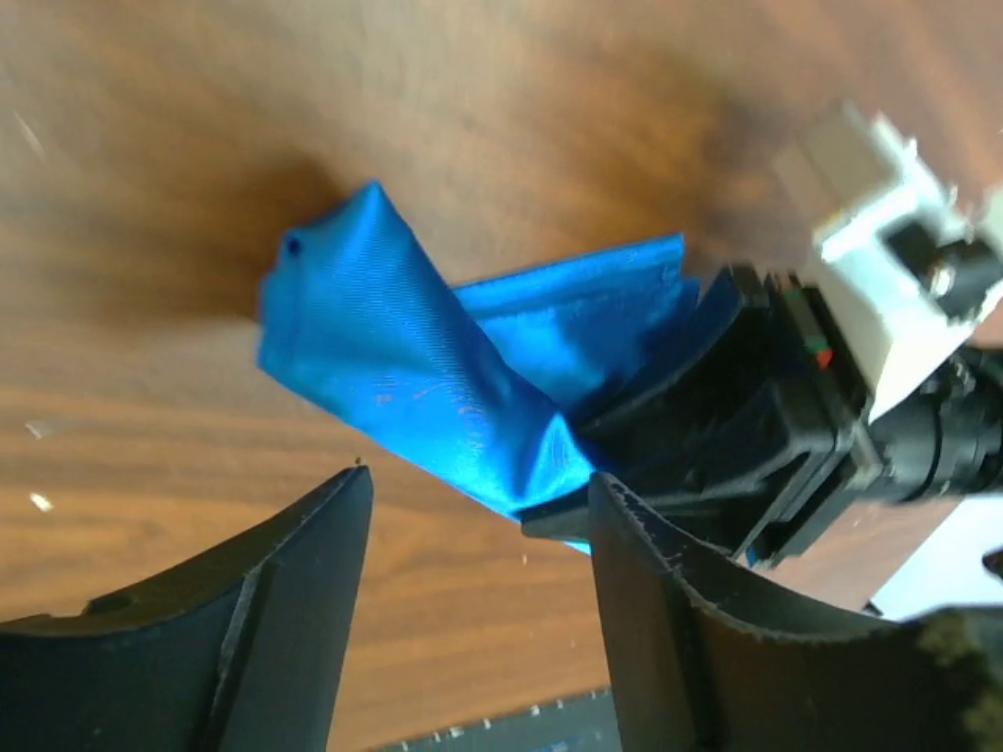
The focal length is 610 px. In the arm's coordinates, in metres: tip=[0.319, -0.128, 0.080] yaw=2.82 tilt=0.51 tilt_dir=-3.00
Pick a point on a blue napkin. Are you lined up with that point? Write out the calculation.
Blue napkin: pixel (472, 379)
Going straight down, the gripper lands at: (425, 400)
Error right in the picture ≈ 0.016 m
Error up in the picture ≈ 0.001 m
Picture right, in the arm's axes = (cos(yaw), sin(yaw)) = (cos(2.82), sin(2.82)) = (-0.949, 0.316)
Picture up, in the arm's axes = (-sin(yaw), cos(yaw)) = (-0.316, -0.949)
Move = error right × picture right + error up × picture up = 0.016 × (-0.949, 0.316) + 0.001 × (-0.316, -0.949) = (-0.015, 0.004) m
Target = tip + move = (0.319, -0.128) + (-0.015, 0.004) = (0.304, -0.124) m
Distance to move = √((-0.015)² + 0.004²) = 0.016 m
Lined up (within 0.02 m)? 0.016 < 0.02, so yes
